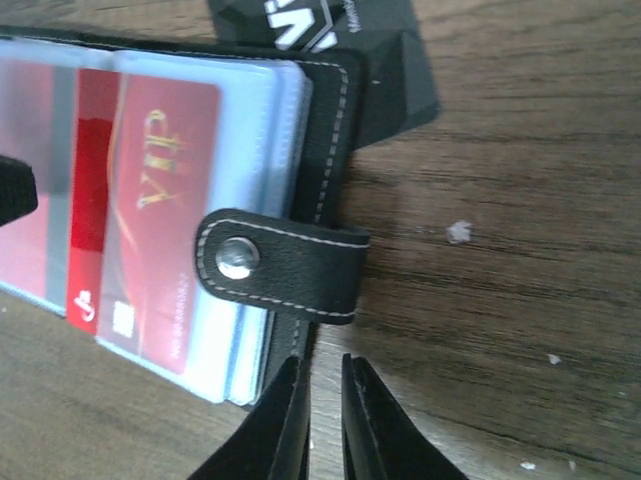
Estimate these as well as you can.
If I tell the robot to shift its gripper leftward in the camera frame, will that help it reach the red VIP card at pixel (x=161, y=159)?
yes
Suppose a light puff of air blows the dark grey VIP card at pixel (x=379, y=29) slightly toward the camera's left. Do the dark grey VIP card at pixel (x=379, y=29) and the red VIP card at pixel (x=161, y=159) end up further apart or closer together?
closer together
